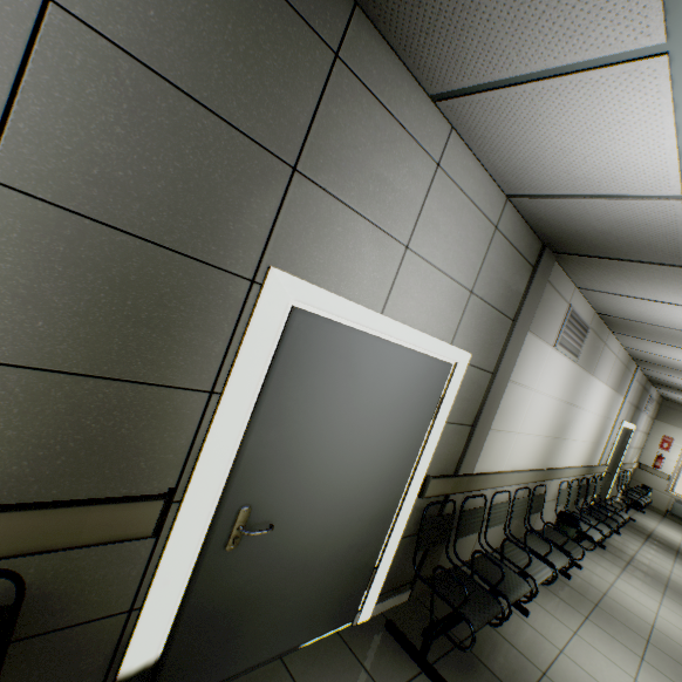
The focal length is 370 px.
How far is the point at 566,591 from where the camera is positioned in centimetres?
451

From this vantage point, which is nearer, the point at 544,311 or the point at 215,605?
the point at 215,605

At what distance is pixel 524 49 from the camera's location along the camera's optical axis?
1366 mm

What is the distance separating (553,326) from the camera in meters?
3.85

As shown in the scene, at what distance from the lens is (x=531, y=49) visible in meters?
1.35

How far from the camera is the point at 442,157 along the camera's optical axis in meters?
2.05

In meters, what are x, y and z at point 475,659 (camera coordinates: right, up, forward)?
(1.04, -2.45, 2.95)

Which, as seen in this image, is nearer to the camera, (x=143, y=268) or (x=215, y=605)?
(x=143, y=268)

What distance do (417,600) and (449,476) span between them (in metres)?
1.22

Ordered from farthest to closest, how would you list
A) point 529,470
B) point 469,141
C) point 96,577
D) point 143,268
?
point 529,470 → point 469,141 → point 96,577 → point 143,268

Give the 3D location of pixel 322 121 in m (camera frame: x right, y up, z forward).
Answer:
(-0.07, 0.92, 1.53)

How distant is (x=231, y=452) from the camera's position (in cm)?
169

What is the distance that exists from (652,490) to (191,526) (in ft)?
47.5

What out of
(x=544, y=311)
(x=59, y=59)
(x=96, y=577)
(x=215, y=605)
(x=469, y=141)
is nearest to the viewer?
(x=59, y=59)

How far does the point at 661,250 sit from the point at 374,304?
2.07 m

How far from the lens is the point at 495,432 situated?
3.63 metres

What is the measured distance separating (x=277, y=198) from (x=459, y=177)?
126cm

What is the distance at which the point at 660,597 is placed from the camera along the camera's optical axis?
210 inches

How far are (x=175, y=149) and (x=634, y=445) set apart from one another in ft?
42.5

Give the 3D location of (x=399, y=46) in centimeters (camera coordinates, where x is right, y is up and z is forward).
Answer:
(25, 129, 158)

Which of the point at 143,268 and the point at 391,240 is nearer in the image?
the point at 143,268

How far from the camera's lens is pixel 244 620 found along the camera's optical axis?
6.81 feet

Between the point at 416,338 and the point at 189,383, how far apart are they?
1.37 meters
